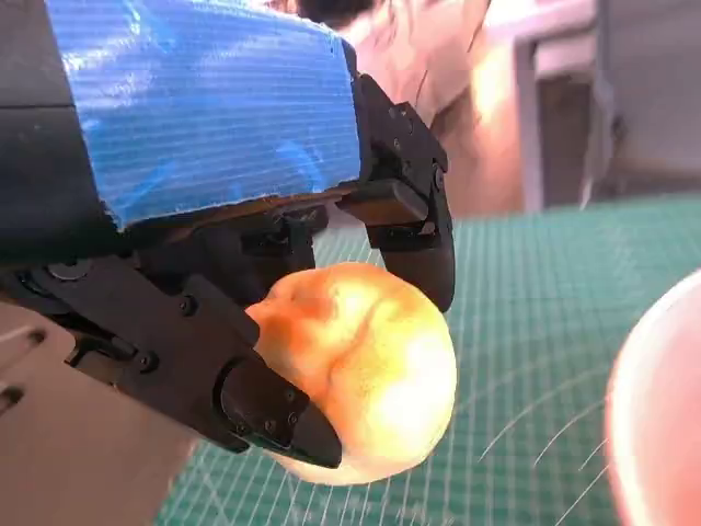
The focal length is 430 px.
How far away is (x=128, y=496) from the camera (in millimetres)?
1029

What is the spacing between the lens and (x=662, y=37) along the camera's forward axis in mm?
711

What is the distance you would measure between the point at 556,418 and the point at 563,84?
3.627 ft

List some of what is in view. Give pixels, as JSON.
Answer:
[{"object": "bread roll", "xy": [367, 367]}]

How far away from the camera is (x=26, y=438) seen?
1297 millimetres

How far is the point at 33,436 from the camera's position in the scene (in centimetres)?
129.6

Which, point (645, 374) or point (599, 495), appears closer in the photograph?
point (645, 374)

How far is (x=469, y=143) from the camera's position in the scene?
223.1 cm

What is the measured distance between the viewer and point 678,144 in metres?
0.80

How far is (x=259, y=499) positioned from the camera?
0.23 m

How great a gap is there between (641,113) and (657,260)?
0.69 meters

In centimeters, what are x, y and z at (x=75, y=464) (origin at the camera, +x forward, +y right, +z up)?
(116.4, -75.2, -54.4)

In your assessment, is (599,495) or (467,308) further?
(467,308)

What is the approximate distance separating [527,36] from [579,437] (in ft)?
3.03

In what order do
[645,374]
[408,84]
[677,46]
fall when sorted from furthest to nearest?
[408,84] → [677,46] → [645,374]

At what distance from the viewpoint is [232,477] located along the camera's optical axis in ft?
0.79

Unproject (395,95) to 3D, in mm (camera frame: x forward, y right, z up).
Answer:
(1940, 211, 768)

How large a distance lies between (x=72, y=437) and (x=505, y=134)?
7.257 ft
